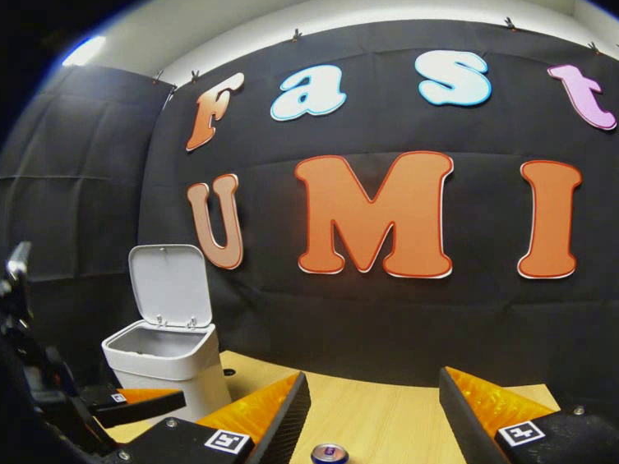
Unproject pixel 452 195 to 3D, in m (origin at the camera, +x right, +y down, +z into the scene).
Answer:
(0.290, -0.095, 0.480)

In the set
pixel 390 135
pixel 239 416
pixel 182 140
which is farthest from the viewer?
pixel 182 140

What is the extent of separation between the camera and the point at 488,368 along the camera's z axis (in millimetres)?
451

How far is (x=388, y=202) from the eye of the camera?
0.540 meters

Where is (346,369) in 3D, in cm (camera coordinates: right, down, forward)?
(8.8, 43.2, 63.5)

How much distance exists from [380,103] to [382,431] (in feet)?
2.847

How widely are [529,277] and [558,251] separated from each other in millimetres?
96

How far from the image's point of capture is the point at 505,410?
0.061 meters

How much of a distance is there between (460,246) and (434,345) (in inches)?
11.00

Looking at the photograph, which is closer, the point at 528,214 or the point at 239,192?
the point at 528,214

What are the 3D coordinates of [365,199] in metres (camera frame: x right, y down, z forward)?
(0.120, -0.083, 0.564)

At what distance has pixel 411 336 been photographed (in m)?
0.540

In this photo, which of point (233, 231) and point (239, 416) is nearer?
point (239, 416)

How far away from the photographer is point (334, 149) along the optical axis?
2.002ft

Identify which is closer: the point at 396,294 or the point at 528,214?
the point at 528,214

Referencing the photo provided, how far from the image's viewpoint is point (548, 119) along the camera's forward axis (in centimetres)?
36.5

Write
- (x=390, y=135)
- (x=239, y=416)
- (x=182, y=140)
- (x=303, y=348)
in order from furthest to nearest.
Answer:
(x=182, y=140) > (x=303, y=348) > (x=390, y=135) > (x=239, y=416)

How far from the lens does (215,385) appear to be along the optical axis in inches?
15.88

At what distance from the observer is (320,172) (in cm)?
61.5

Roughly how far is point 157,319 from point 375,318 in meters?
0.531

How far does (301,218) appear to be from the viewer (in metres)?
0.652

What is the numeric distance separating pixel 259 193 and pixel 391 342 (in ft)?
1.848

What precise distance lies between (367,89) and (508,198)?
46.1 cm
